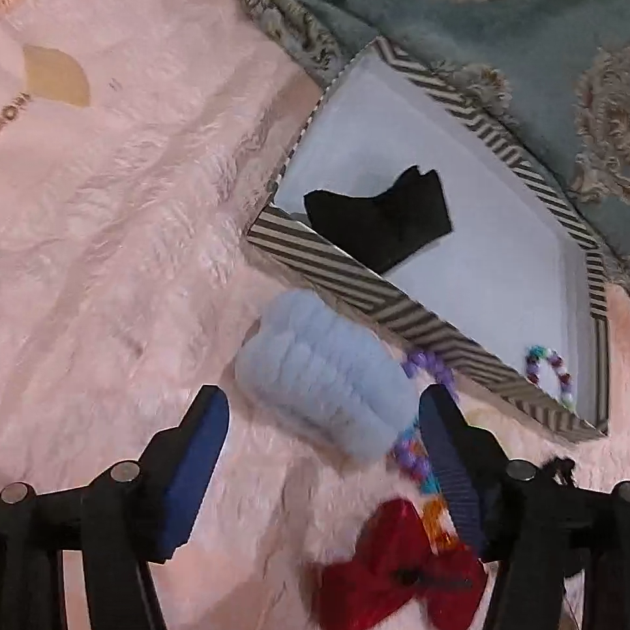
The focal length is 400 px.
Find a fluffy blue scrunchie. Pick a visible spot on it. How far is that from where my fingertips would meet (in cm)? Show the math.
Where the fingertips would meet: pixel (324, 392), depth ≈ 13.1 cm
Fluffy blue scrunchie: pixel (323, 370), depth ≈ 14.9 cm
Forward = object depth − fingertip depth = 14.9 − 13.1 = 1.8 cm
Right of the fingertips ≈ -0.1 cm
Down from the fingertips ≈ -0.4 cm
Straight-line distance = √(forward² + right² + down²) = √(1.8² + (-0.1)² + (-0.4)²) = 1.8 cm
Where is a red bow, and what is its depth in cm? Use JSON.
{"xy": [395, 565], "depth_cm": 14.6}
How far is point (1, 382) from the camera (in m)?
0.111
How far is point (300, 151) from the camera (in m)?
0.238
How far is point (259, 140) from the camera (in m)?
0.227
